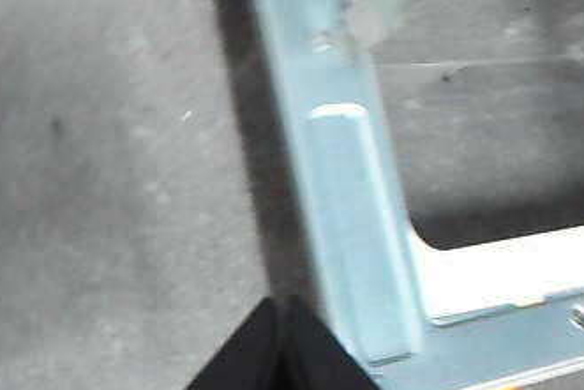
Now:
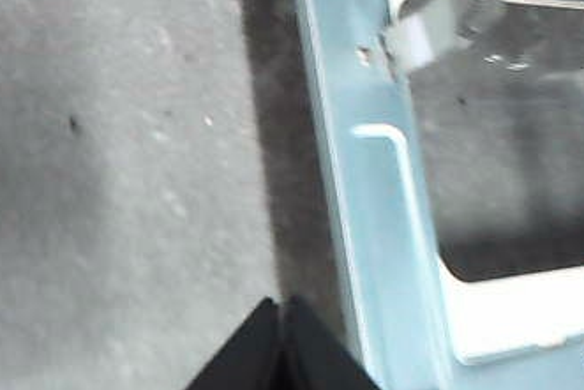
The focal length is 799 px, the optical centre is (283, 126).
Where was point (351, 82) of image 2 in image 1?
[310, 65]
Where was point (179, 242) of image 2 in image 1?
[162, 228]
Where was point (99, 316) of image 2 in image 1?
[88, 300]
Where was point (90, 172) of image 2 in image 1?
[74, 167]
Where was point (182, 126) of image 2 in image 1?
[161, 120]
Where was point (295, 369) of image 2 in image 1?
on the gripper
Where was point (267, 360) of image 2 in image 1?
on the gripper
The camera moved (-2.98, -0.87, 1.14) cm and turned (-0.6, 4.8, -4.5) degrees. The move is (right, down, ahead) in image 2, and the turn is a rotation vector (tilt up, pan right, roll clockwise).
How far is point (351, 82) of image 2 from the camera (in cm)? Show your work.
Same point in image 1: (310, 65)
Lens distortion: small
With the camera's turn undone = (310, 65) rotated by (0.6, -4.8, 4.5) degrees = (248, 56)
Shift in x = 248 - 351 = -103 px
Pixels from centre = 248 - 283 = -35 px
Depth = (focal length * move right - pixels from centre * move ahead) / shift = (799 * (-2.98) - (-35) * 1.14) / (-103) = (-2381.02 - (-39.9)) / (-103) = -2341.12 / (-103) = 22.7 cm
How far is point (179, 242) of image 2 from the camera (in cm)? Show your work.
Same point in image 1: (162, 228)
Lens distortion: small
With the camera's turn undone = (162, 228) rotated by (0.6, -4.8, 4.5) degrees = (85, 209)
Shift in x = 85 - 179 = -94 px
Pixels from centre = 85 - 283 = -198 px
Depth = (focal length * move right - pixels from centre * move ahead) / shift = (799 * (-2.98) - (-198) * 1.14) / (-94) = (-2381.02 - (-225.72)) / (-94) = -2155.3 / (-94) = 22.9 cm
